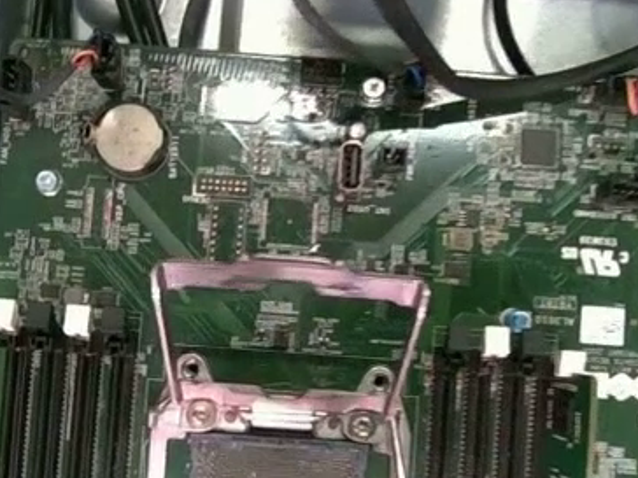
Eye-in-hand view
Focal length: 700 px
**From this vantage point, how far off is the green board at pixel x=574, y=214?**
approx. 0.214 m

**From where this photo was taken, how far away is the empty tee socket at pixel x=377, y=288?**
I don't see the empty tee socket anywhere in the frame.

**Say the depth of the socket at pixel x=228, y=477.**
approx. 0.196 m

